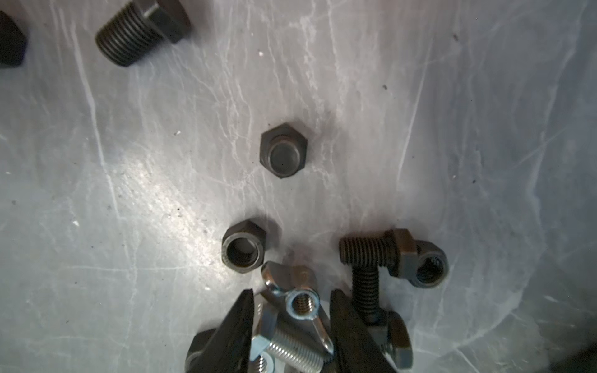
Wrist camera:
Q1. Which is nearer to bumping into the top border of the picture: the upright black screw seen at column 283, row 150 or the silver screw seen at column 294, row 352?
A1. The upright black screw.

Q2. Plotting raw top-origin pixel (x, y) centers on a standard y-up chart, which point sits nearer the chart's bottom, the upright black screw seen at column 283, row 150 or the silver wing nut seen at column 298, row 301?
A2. The upright black screw.

